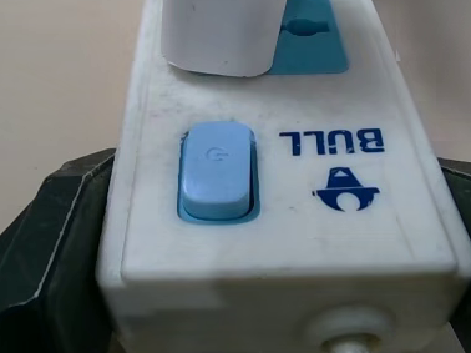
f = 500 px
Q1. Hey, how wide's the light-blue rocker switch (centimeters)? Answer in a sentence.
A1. The estimated width of the light-blue rocker switch is 1.1 cm.

